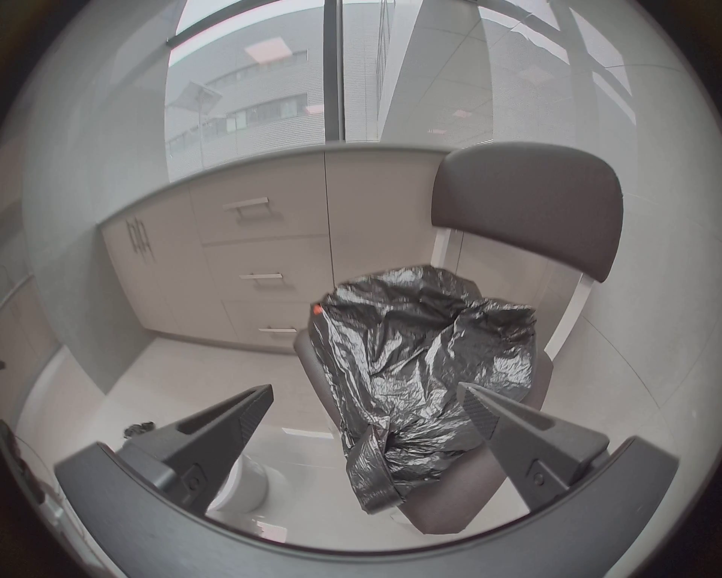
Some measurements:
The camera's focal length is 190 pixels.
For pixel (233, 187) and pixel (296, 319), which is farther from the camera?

pixel (296, 319)

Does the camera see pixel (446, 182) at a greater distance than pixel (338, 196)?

Nope

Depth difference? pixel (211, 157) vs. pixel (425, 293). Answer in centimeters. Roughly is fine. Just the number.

44

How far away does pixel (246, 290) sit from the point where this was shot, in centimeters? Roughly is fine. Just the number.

62

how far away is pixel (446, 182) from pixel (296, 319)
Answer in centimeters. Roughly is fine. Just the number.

62

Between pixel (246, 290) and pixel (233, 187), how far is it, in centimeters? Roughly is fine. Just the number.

34

